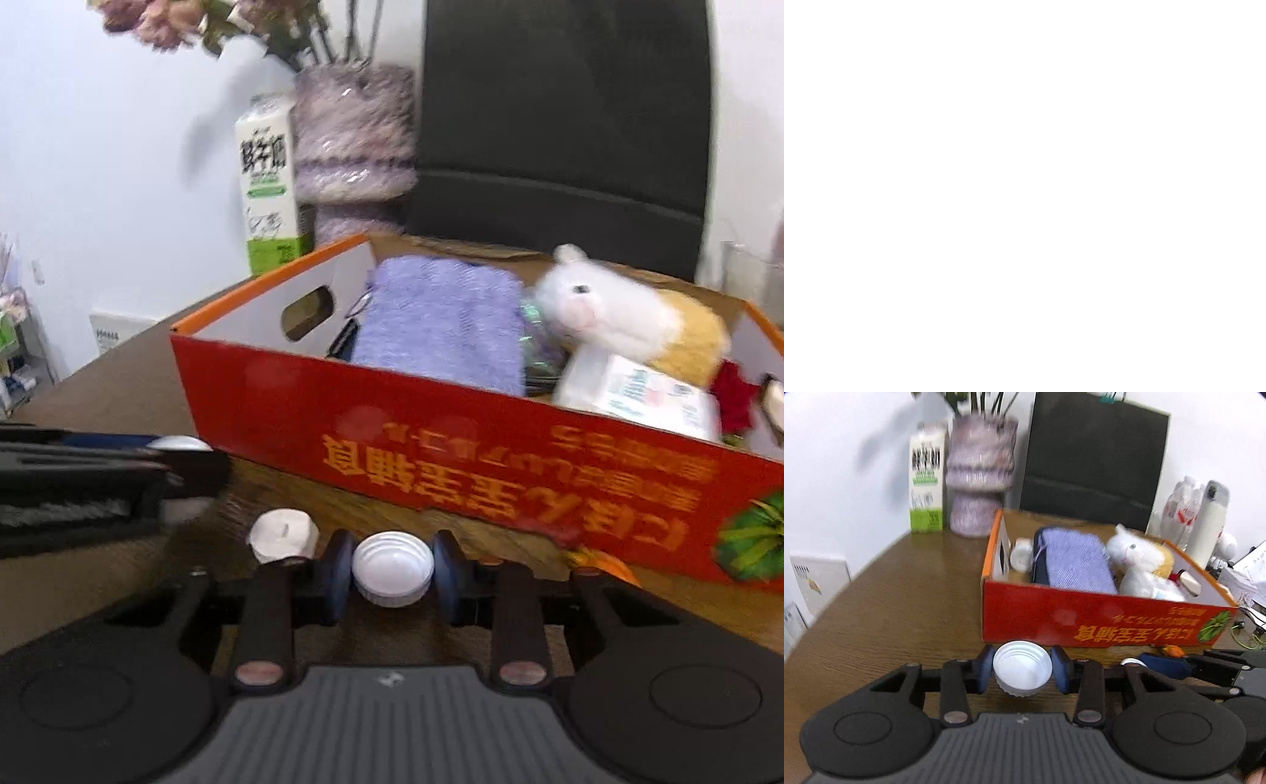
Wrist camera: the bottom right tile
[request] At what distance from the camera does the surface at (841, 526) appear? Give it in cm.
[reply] 53.6 centimeters
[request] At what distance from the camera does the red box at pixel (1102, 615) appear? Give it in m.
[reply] 0.192 meters
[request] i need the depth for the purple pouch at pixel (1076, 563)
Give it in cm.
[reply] 27.0 centimeters
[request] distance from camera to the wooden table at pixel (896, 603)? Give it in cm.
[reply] 24.2 centimeters
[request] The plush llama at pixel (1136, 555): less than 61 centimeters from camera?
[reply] yep
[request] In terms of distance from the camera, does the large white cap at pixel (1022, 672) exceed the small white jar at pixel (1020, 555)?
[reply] nope
